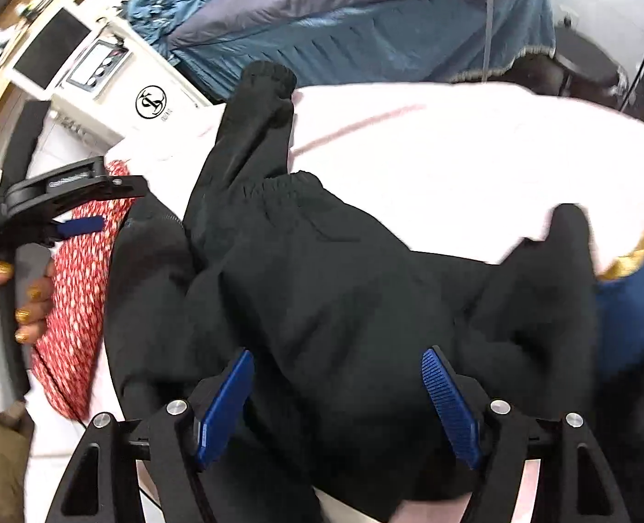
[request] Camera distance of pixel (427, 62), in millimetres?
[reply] 611 millimeters.
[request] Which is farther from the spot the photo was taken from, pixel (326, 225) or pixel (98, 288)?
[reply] Pixel (98, 288).
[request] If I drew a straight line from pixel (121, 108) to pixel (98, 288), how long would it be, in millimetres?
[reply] 790 millimeters.
